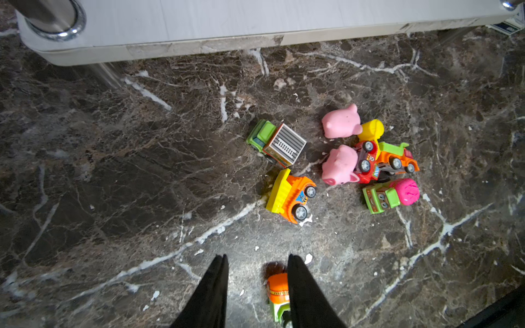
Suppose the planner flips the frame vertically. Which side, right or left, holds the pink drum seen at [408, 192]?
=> Right.
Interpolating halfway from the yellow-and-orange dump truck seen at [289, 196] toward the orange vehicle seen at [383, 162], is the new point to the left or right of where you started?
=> Right.
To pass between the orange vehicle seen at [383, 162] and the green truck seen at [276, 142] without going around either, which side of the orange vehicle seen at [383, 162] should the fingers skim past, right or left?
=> Left.
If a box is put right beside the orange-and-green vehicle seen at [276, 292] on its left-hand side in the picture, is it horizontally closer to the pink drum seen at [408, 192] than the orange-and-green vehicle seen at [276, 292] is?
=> No.
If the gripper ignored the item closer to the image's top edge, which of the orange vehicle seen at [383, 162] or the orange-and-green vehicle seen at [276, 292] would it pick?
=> The orange-and-green vehicle.
